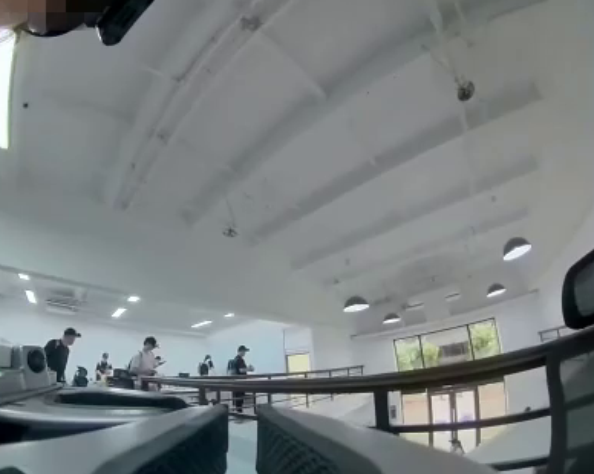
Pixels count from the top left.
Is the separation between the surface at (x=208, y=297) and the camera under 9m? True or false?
True.
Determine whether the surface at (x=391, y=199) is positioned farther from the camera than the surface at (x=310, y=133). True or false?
True.
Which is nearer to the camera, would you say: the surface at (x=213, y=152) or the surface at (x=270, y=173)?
The surface at (x=213, y=152).
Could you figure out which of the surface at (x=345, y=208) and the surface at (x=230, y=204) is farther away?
The surface at (x=345, y=208).
